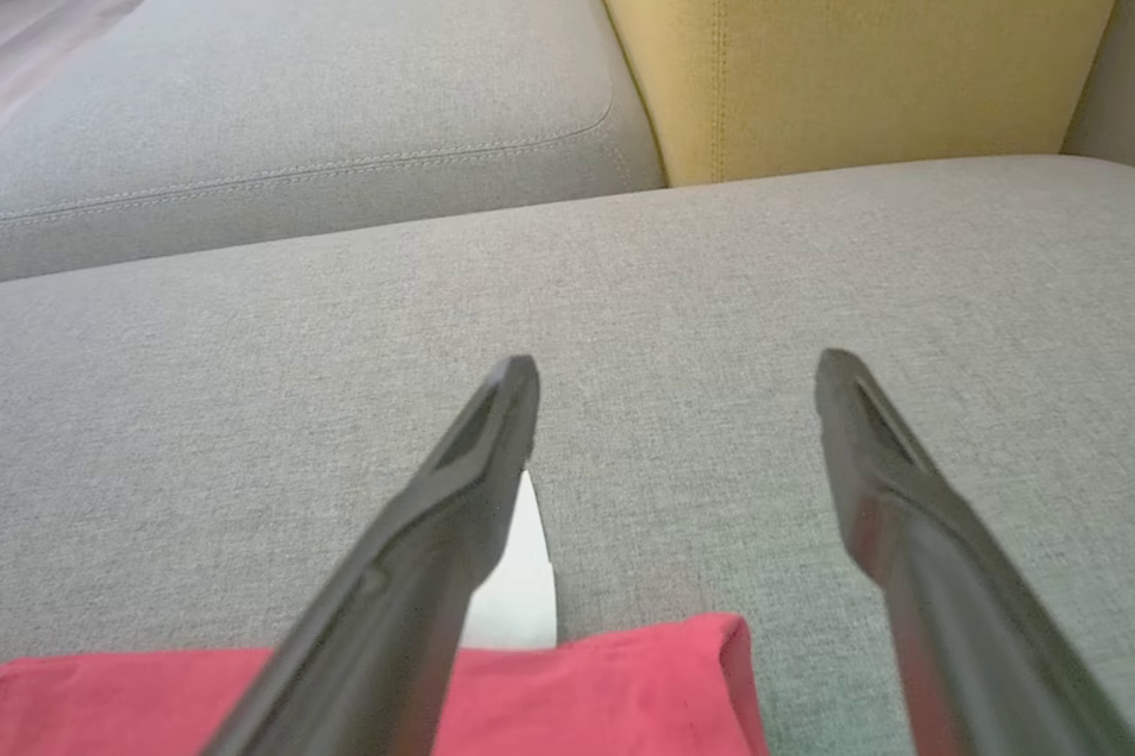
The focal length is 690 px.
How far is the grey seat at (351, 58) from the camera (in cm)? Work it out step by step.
Actual size ≈ 50.8 cm
Edges: (26, 105), (607, 22)
Size in pixels = √((607 − 26)² + (105 − 22)²) = 587 px
Depth = focal length × actual size ÷ size in pixels = 690 × 50.8 ÷ 587 = 59.7 cm
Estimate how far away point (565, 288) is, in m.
0.30
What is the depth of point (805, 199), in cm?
37.4
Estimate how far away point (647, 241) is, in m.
0.34
